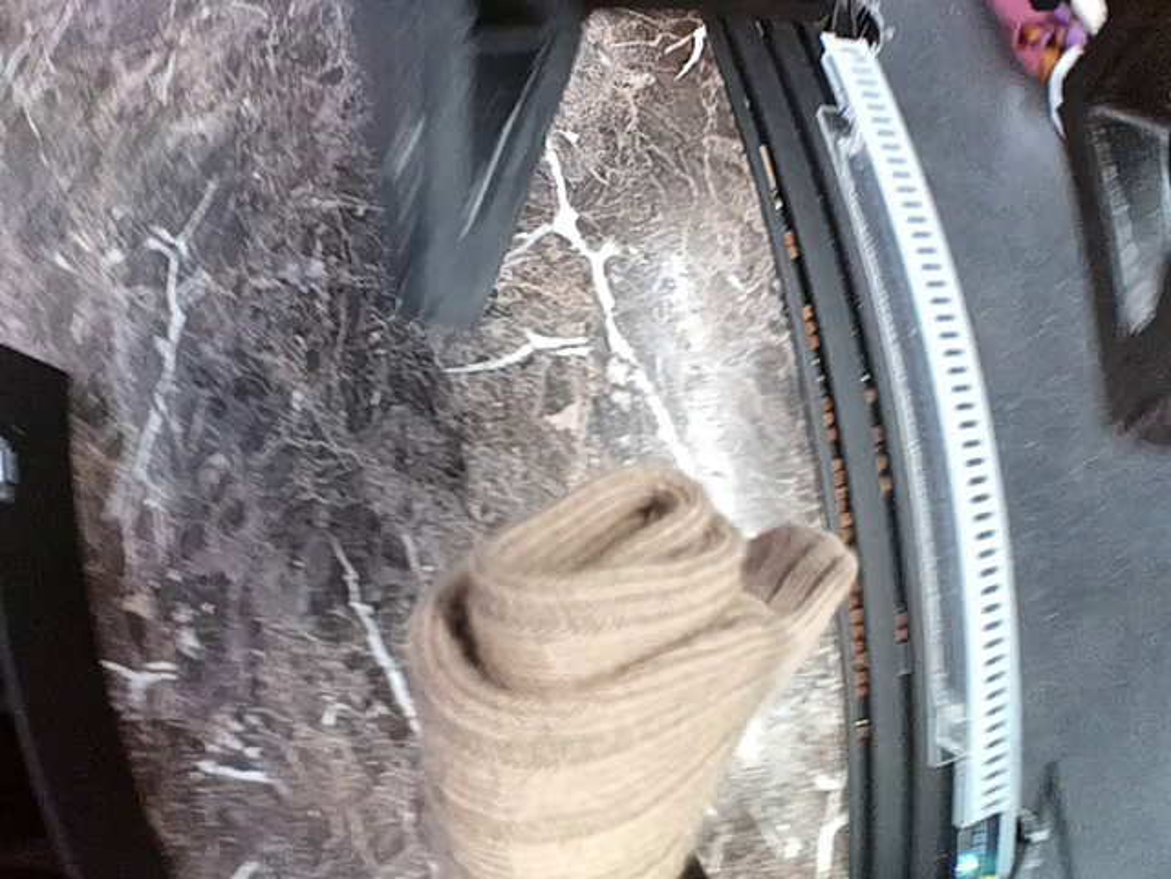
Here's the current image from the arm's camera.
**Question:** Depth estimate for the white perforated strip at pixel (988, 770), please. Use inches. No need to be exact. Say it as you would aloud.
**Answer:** eleven inches

